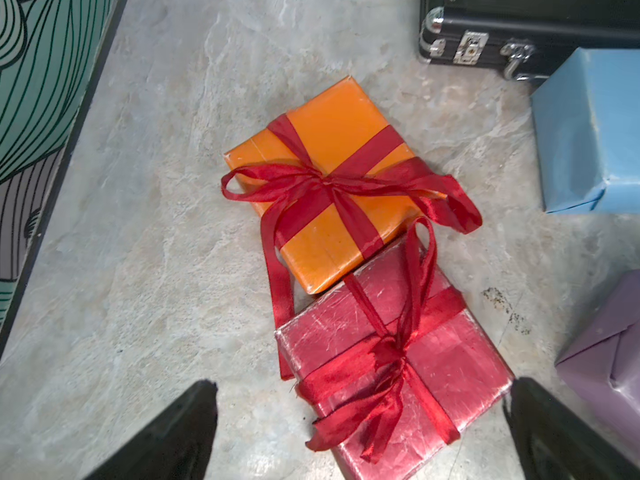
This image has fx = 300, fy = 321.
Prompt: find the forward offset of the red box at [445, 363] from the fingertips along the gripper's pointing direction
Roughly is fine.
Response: The axial distance from the jaws to the red box at [445, 363] is 9 centimetres.

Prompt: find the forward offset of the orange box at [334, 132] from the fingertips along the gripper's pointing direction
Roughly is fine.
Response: The axial distance from the jaws to the orange box at [334, 132] is 20 centimetres.

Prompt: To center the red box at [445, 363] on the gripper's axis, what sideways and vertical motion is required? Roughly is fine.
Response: The alignment correction needed for the red box at [445, 363] in the end effector's frame is 6 centimetres to the right and 10 centimetres down.

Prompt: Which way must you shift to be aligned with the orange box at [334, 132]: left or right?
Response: Relative to my fingers, the orange box at [334, 132] is on my left.

